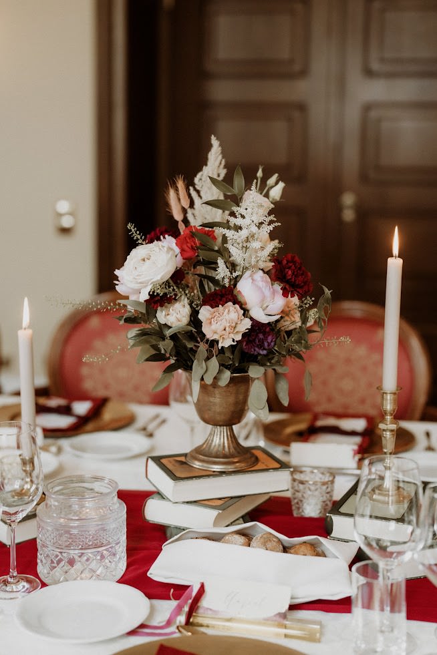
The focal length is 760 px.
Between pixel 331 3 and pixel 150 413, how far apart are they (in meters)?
2.58

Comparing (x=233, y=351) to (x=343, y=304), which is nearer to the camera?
(x=233, y=351)

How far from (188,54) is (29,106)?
96 centimetres

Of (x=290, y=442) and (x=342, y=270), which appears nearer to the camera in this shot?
(x=290, y=442)

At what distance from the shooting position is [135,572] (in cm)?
101

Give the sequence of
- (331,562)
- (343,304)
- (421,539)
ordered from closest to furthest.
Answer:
(421,539) < (331,562) < (343,304)

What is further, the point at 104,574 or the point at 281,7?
the point at 281,7

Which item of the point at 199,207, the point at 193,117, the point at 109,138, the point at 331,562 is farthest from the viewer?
the point at 193,117

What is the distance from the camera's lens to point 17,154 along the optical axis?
3.23 meters

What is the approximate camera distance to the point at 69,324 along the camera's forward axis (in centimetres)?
229

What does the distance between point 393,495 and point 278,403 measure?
1.29 m

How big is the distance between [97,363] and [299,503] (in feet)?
3.67

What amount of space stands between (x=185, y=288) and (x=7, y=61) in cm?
243

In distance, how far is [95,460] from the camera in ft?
4.92

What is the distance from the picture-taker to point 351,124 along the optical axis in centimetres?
375

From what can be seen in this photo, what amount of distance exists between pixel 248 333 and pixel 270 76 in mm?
2906

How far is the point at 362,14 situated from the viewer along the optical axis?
3.64 m

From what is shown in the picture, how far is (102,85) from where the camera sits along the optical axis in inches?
127

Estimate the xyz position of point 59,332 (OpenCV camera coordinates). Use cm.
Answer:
(-48, 2, 229)

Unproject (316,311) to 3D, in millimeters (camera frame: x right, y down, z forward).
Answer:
(144, -24, 1126)

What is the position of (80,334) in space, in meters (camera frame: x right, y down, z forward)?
(-0.41, 0.02, 2.29)

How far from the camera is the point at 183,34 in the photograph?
377 cm

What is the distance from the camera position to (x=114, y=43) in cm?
321
